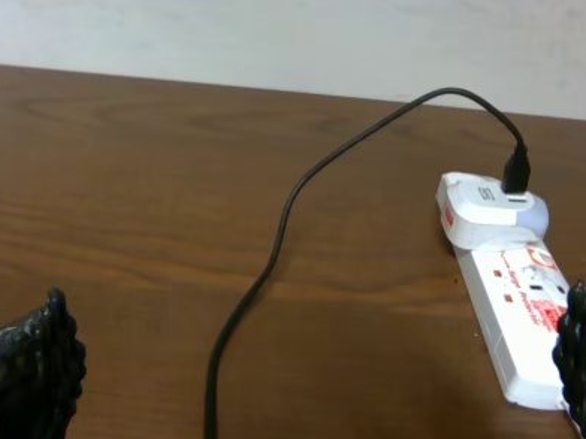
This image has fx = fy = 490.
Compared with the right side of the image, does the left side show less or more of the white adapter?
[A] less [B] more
A

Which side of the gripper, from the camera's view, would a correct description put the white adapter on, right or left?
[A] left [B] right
B

